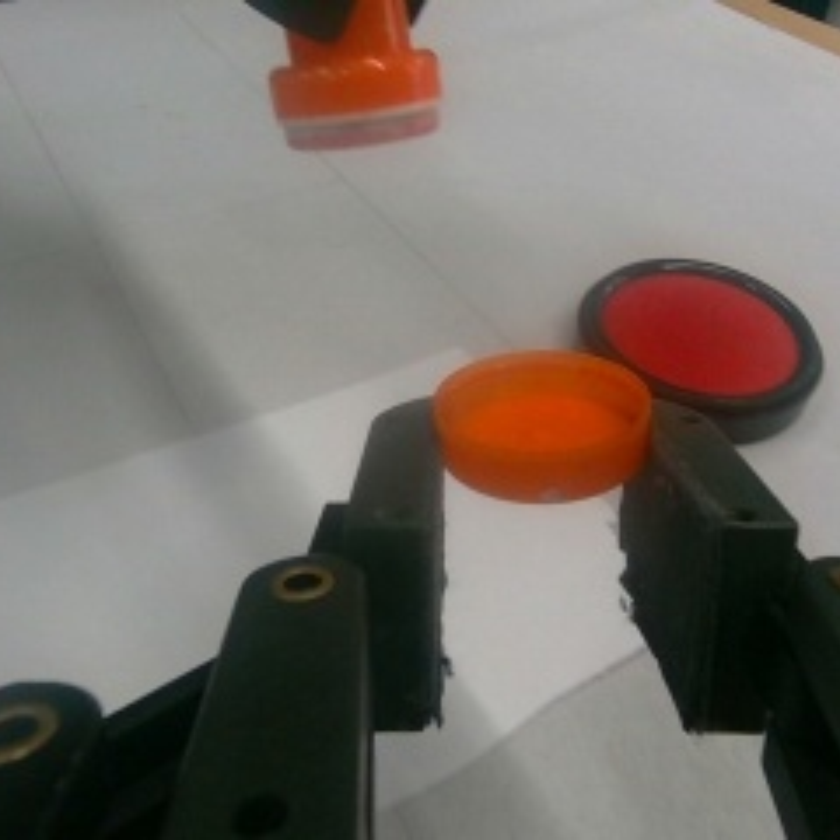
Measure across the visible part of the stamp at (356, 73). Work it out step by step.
Physical size ≈ 2.4 cm
Opposite edges: (272, 86), (439, 62)
Apparent size = √((439 - 272)² + (86 - 62)²) = 169 px
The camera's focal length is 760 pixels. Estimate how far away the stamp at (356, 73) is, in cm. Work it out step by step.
Depth = focal length · physical size / apparent size = 760 · 2.4 / 169 = 10.8 cm
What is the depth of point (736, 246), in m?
0.270
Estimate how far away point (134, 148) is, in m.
0.295
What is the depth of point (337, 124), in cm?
10.9
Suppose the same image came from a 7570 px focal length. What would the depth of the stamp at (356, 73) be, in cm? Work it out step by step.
Depth = focal length · physical size / apparent size = 7570 · 2.4 / 169 = 107.5 cm
